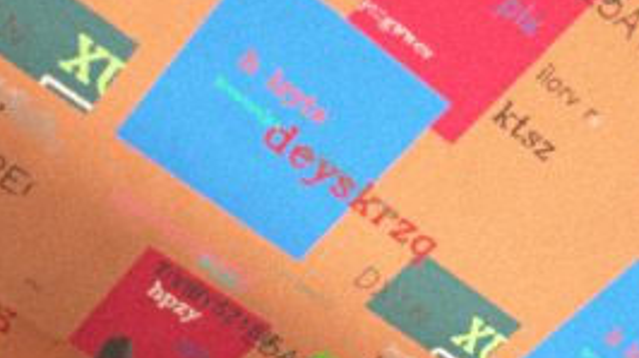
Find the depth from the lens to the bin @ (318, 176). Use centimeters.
15.7cm.
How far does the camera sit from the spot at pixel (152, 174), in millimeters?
156mm.
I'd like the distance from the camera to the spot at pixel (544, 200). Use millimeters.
159mm.
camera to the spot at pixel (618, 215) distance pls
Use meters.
0.160m.
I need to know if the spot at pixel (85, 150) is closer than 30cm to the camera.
Yes.
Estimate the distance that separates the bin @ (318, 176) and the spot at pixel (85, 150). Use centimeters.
3.9cm.
